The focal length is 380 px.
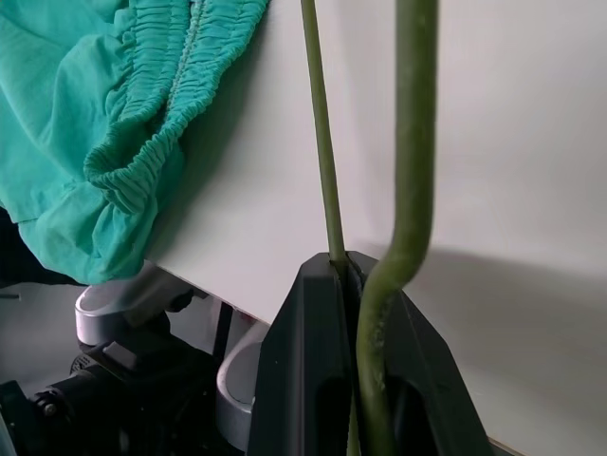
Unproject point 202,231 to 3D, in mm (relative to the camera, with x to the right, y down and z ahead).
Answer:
(-43, 1, 163)

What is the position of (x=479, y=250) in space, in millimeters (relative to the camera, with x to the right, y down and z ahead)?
(46, 5, 96)

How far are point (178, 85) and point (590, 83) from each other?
0.130m

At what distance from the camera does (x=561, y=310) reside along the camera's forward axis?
0.087 metres

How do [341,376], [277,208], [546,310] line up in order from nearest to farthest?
[341,376]
[546,310]
[277,208]

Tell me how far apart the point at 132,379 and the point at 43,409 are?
2.24 inches

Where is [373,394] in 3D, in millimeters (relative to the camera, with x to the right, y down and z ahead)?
(12, 27, 61)

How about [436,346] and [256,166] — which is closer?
[436,346]

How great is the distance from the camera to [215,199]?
15.7 centimetres

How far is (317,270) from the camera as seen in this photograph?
0.082 meters

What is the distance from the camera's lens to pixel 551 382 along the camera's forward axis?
0.088 meters

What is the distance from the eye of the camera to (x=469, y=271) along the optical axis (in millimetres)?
97

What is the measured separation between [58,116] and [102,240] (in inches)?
2.60

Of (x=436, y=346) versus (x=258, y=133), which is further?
(x=258, y=133)

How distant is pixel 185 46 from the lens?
0.144m

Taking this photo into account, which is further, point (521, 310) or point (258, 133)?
point (258, 133)

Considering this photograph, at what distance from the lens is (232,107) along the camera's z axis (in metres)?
0.147

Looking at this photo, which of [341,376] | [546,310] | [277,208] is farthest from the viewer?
[277,208]

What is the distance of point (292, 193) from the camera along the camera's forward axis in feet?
0.441

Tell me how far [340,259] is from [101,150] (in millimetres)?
103

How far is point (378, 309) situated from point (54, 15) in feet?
0.753

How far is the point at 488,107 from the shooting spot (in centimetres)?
9.3

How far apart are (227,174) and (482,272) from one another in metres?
0.100
